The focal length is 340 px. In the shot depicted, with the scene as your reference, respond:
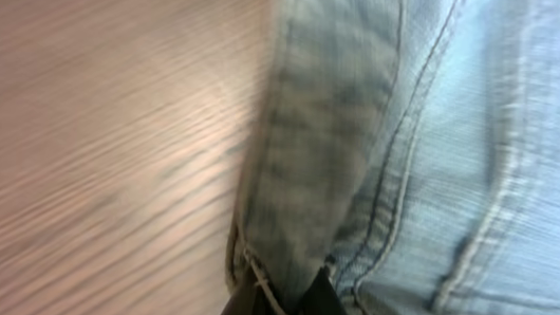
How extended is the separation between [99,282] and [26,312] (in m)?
0.055

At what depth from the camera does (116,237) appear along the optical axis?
0.794 feet

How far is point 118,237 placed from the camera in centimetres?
24.2

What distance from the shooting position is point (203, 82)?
23.7 centimetres

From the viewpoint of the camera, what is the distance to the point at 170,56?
235 millimetres

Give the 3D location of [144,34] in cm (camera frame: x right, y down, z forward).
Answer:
(-9.2, -8.4, 23.3)

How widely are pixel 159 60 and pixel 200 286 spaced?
16.2cm

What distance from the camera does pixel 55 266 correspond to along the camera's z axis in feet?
0.792

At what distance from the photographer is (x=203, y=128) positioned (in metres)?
0.240

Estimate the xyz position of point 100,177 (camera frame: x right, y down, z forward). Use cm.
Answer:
(-12.4, 1.4, 23.8)

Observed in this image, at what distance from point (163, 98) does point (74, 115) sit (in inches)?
2.42

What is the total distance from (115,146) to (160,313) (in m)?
0.124

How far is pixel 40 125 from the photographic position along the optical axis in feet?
0.767

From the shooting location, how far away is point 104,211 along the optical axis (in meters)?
0.240

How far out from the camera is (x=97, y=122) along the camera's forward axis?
0.773 feet

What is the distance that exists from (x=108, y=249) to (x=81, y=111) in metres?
0.098

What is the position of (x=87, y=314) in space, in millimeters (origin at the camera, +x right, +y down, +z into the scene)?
(-138, 113, 245)

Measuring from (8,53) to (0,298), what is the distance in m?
0.170
